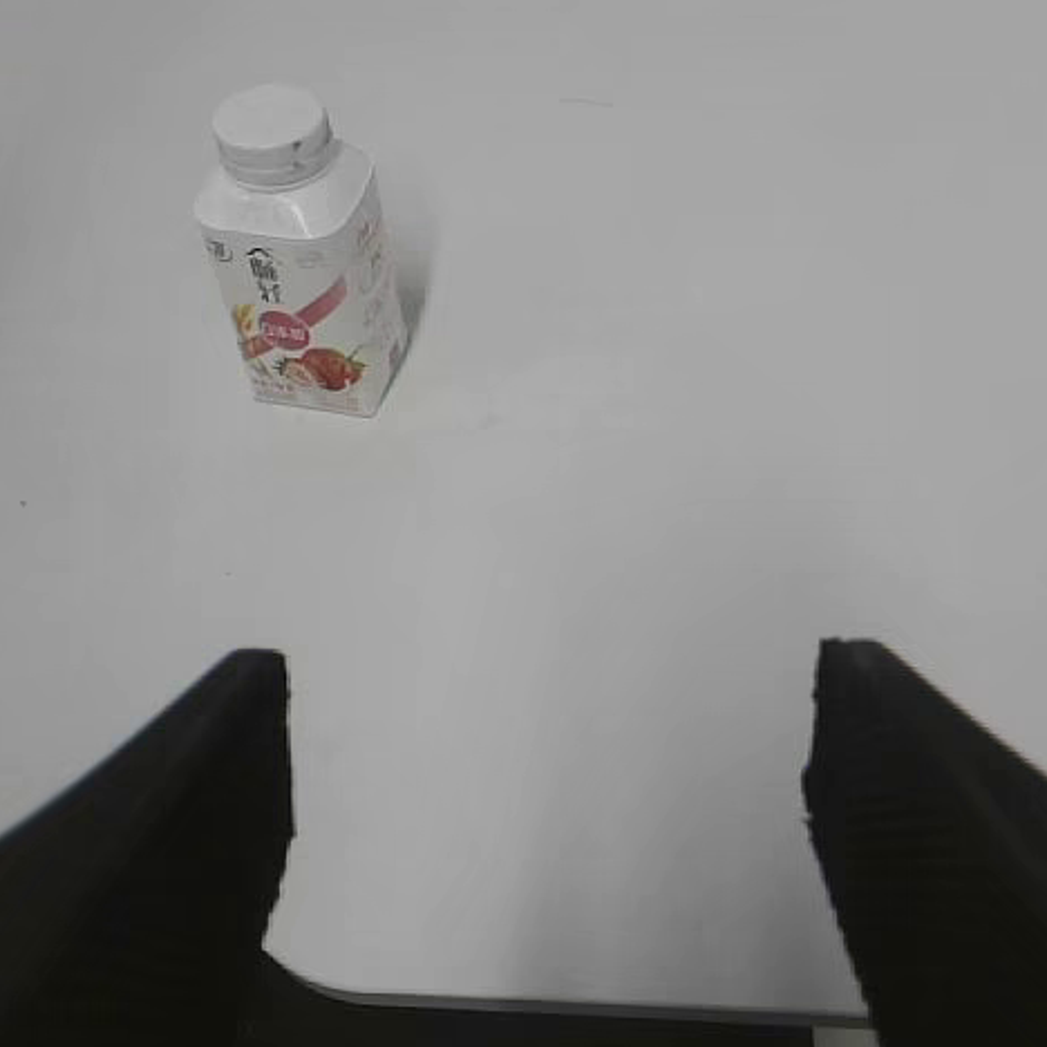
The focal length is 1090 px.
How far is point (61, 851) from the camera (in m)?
0.079
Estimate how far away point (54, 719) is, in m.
0.385
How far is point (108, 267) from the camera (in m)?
0.523
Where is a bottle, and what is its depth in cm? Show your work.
Pixel: (303, 283)
Endpoints: (262, 86), (331, 412)
Apparent size = sqrt((331 - 262)**2 + (412 - 86)**2) = 333 px
Real size ~ 13.1 cm
Depth = focal length * real size / apparent size = 1090 * 13.1 / 333 = 42.9 cm
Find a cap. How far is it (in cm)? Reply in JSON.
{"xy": [269, 130], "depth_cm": 36.7}
